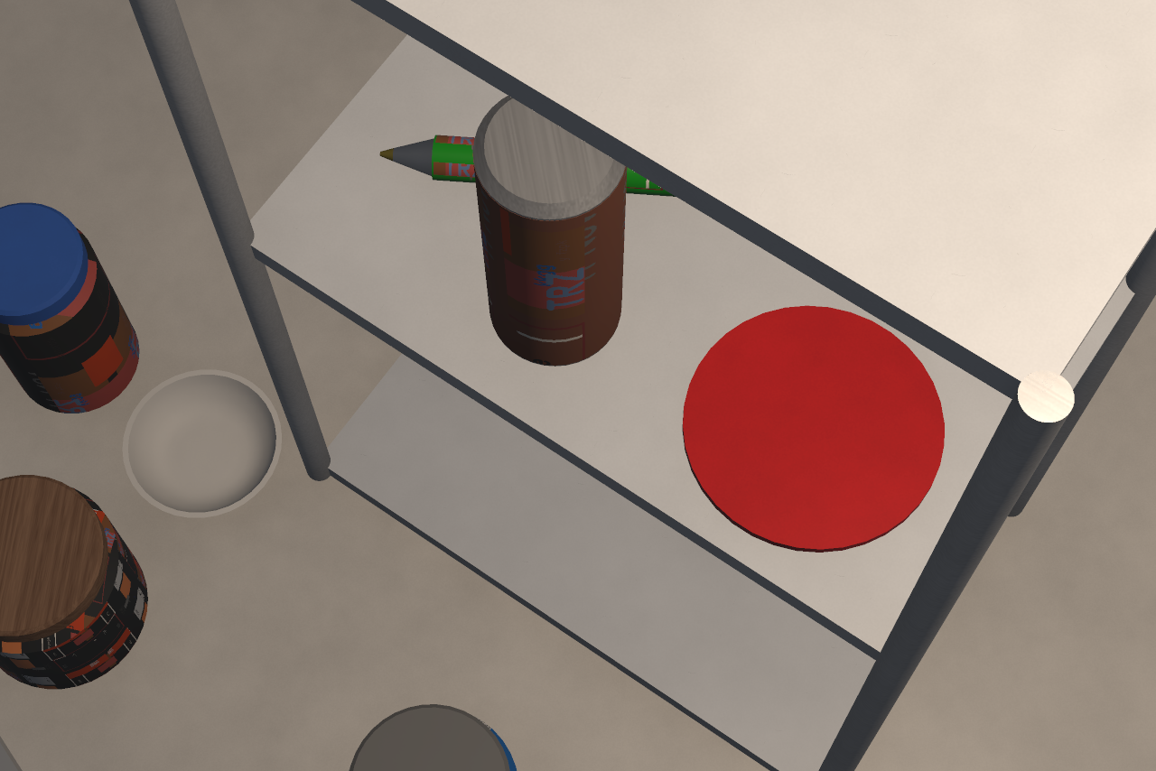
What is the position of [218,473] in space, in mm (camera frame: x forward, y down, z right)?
(1065, 47, -192)

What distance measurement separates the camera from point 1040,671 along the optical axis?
102.6 centimetres

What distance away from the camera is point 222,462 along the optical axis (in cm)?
106.8

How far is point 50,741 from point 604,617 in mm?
289

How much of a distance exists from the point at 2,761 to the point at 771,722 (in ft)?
2.909

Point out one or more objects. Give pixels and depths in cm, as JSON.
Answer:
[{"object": "jar", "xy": [60, 313], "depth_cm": 98.2}, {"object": "can", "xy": [548, 236], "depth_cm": 68.4}]

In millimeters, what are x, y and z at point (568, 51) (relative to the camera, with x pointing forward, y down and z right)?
(543, -91, -3)

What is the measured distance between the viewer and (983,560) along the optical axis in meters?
1.049

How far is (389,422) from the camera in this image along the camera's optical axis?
106.7cm

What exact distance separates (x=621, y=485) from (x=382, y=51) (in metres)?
0.480

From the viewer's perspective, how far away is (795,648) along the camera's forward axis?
1.019 meters

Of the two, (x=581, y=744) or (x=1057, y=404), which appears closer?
(x=1057, y=404)

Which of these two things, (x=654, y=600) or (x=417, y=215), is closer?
(x=417, y=215)

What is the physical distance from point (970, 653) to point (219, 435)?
1.357 ft

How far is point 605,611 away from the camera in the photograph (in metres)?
1.027

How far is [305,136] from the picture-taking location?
3.769ft

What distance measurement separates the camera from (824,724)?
39.51 inches

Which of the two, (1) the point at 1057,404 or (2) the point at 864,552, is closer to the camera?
(1) the point at 1057,404
